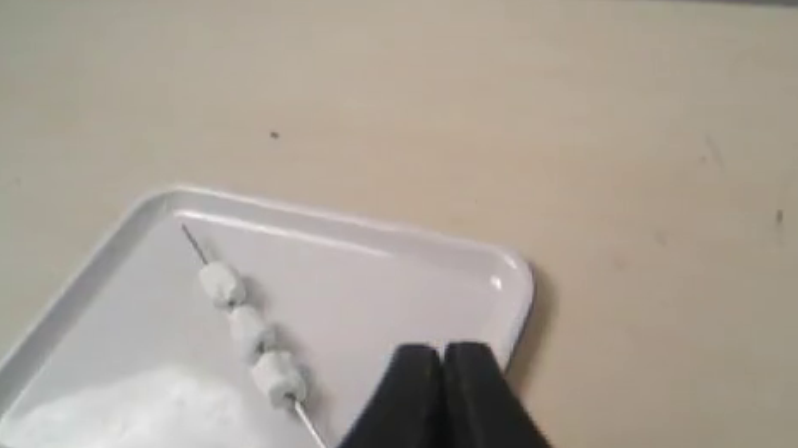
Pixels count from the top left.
Q1. gap between jaw tips and the tray at <124, 421>? (Unit: centimetres)
A1. Approx. 35.5 cm

